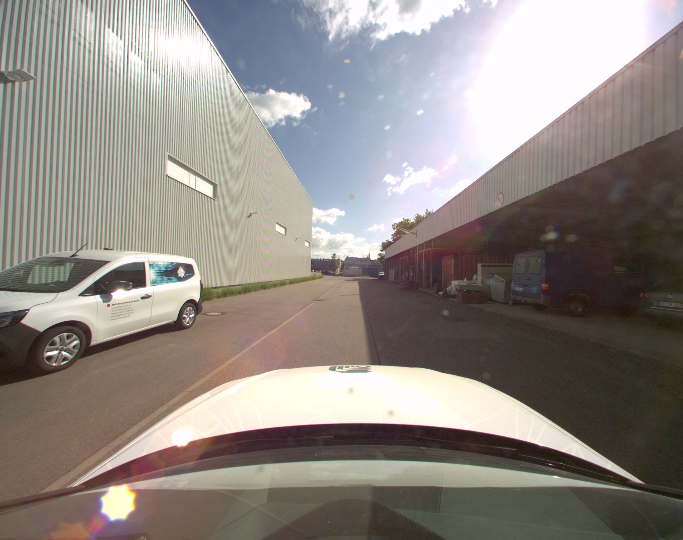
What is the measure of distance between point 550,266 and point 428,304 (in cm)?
492

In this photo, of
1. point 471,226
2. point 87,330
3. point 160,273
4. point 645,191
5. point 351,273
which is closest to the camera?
point 87,330

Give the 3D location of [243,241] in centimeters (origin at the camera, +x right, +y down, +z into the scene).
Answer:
(-807, -209, 2009)

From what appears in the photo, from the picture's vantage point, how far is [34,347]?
131 inches

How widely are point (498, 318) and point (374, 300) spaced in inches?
253

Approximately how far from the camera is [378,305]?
11.2 meters

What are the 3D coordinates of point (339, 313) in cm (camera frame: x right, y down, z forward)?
(-24, 163, 927)

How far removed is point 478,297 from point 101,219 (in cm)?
1548

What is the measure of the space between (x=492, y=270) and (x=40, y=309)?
1544cm

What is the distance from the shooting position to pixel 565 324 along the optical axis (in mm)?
7376

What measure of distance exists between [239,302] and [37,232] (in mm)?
6359

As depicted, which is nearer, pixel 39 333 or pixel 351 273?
pixel 39 333

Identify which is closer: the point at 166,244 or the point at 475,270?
the point at 166,244

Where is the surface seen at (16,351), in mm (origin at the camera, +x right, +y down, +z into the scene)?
(-4078, 1016, 3162)

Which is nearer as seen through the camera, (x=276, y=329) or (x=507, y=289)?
(x=276, y=329)

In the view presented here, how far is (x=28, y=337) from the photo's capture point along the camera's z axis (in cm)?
326

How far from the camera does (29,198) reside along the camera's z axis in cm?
694

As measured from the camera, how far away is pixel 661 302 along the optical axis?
6.57 metres

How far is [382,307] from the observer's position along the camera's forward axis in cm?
1062

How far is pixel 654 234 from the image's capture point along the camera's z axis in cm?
1684

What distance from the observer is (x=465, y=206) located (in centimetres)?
1265

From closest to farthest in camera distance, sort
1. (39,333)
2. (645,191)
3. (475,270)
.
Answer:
1. (39,333)
2. (645,191)
3. (475,270)

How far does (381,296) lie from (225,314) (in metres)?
9.36
